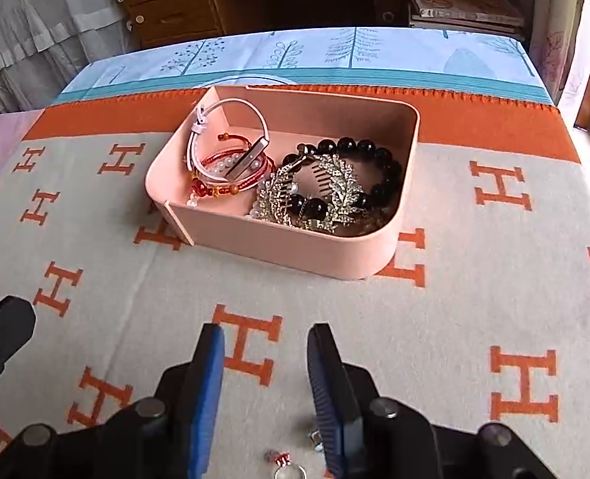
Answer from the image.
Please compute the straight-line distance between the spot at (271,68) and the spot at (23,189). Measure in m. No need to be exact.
about 0.32 meters
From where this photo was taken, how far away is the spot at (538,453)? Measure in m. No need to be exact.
about 0.16 meters
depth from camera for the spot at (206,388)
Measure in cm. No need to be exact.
about 9 centimeters
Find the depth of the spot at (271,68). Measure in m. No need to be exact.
about 0.40 meters
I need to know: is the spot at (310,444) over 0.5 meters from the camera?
no
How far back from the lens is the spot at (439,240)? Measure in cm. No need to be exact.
about 24 centimeters
